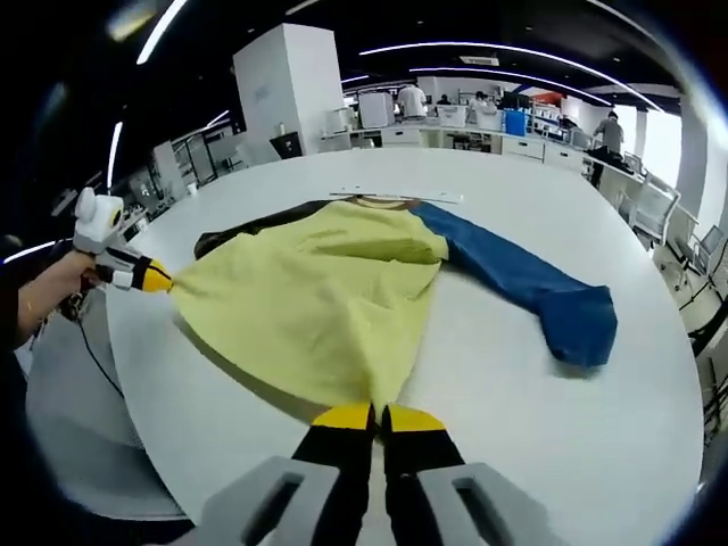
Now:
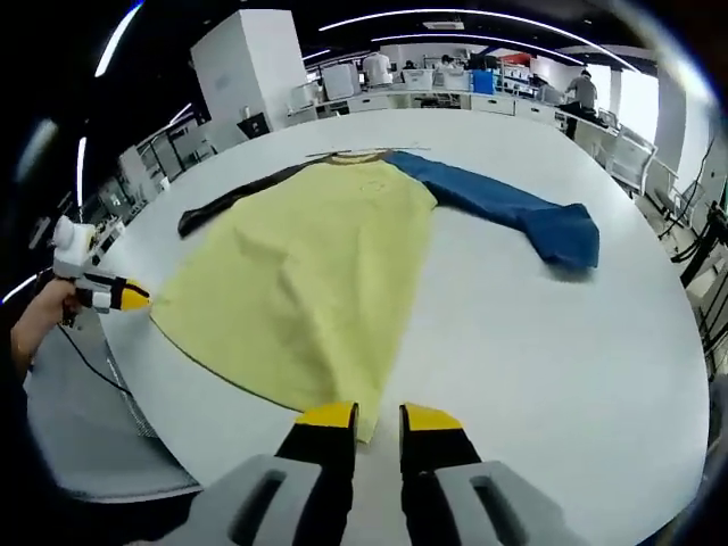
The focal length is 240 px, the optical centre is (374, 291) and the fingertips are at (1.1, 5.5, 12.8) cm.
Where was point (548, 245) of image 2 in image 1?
[560, 335]
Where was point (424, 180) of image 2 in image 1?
[448, 239]
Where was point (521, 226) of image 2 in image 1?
[536, 309]
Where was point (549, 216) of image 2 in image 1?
[568, 300]
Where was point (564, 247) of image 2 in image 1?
[576, 339]
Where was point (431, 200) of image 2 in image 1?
[450, 264]
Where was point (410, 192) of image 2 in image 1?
[430, 251]
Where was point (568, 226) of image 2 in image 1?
[585, 313]
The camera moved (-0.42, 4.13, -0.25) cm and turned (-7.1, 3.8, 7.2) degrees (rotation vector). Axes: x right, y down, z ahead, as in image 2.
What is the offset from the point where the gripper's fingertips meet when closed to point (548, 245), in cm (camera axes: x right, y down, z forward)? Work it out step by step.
In image 1: (560, 335)
Lens distortion: too large to triangulate
Depth by eye ≈ 18.6 cm
Right of the camera ≈ 17.0 cm
Down from the camera ≈ -4.5 cm
Offset = (right, down, depth) - fingertips = (17.0, -4.5, 18.6) - (1.1, 5.5, 12.8) = (15.9, -10.0, 5.8) cm
Between the fingers? no
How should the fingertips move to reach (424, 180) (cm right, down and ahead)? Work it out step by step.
In image 1: (448, 239)
Lens distortion: too large to triangulate
Depth by eye ≈ 28.5 cm
Right of the camera ≈ 6.6 cm
Down from the camera ≈ -14.6 cm
Offset = (right, down, depth) - fingertips = (6.6, -14.6, 28.5) - (1.1, 5.5, 12.8) = (5.5, -20.1, 15.7) cm
Between the fingers? no
